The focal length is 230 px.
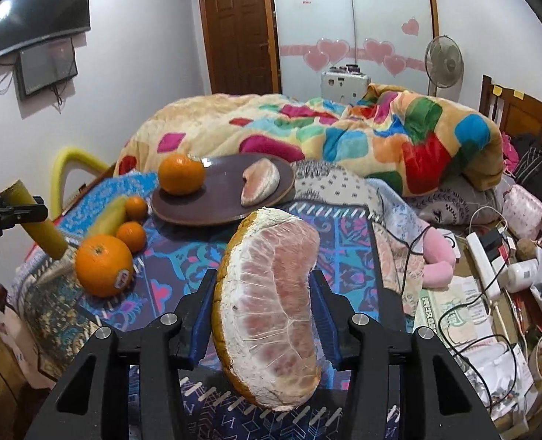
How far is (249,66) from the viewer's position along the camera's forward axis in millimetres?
2202

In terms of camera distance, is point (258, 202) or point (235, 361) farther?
point (258, 202)

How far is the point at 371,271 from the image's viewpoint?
182mm

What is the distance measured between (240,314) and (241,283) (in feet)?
0.045

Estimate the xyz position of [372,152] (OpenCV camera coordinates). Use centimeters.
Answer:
(24.4, -16.2, 49.5)

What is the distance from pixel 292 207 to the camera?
255mm

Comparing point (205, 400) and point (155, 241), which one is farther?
point (155, 241)

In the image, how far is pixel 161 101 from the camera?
1.732 meters

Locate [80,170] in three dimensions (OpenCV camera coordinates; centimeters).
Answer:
(-116.6, -31.0, 101.9)

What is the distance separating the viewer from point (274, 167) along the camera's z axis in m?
0.293

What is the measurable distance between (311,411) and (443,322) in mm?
333

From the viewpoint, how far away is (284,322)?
9.3 centimetres

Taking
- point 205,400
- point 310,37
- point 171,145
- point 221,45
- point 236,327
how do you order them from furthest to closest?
point 221,45, point 310,37, point 171,145, point 205,400, point 236,327

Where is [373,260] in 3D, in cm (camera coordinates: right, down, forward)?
(9.4, 3.7, 19.2)

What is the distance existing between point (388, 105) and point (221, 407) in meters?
0.893

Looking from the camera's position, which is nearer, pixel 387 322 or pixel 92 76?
pixel 387 322

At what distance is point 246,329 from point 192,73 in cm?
282.9

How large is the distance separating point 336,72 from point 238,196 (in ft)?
5.519

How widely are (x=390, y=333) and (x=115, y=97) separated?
1.856m

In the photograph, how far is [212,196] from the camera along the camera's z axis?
29.5 cm

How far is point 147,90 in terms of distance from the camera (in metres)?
1.501

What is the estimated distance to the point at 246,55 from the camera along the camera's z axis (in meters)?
2.119

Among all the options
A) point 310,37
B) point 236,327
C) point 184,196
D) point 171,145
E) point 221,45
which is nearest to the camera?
point 236,327
